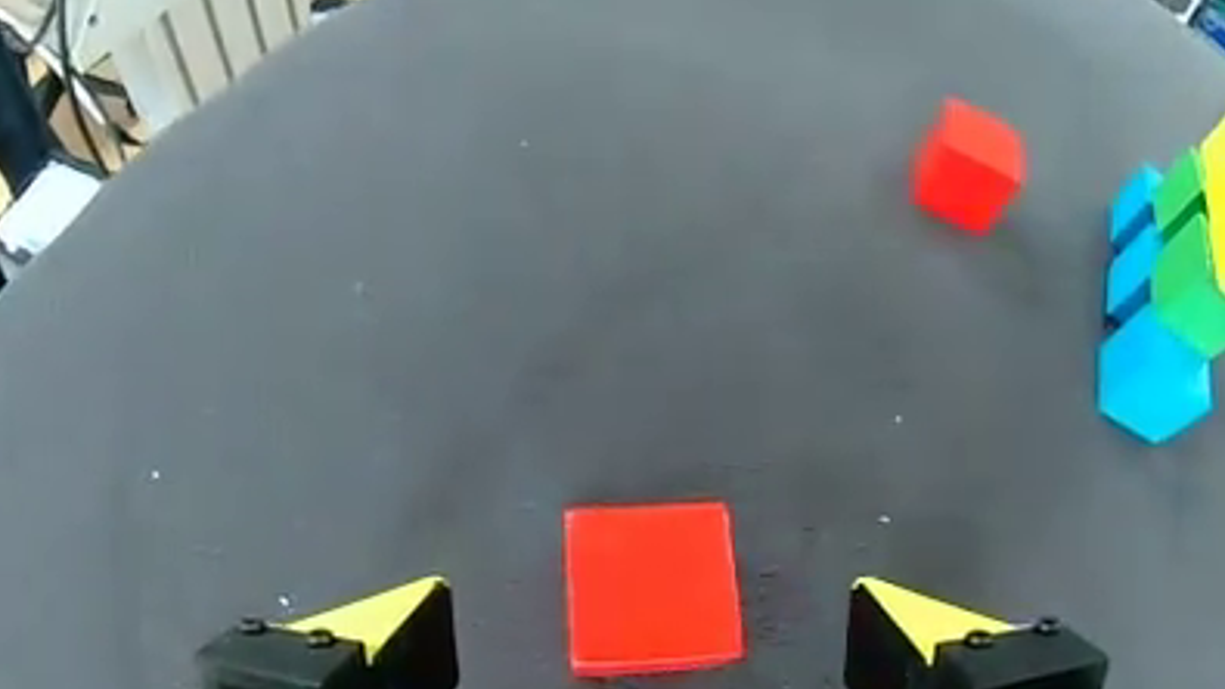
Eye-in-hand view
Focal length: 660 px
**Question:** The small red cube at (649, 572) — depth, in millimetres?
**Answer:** 110 mm, roughly.

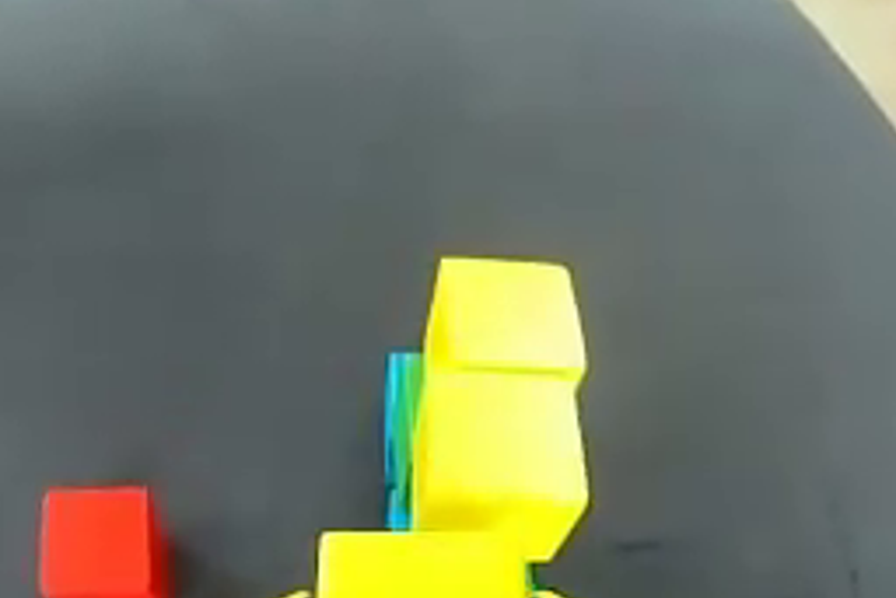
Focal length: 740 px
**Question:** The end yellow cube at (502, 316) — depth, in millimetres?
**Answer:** 157 mm, roughly.

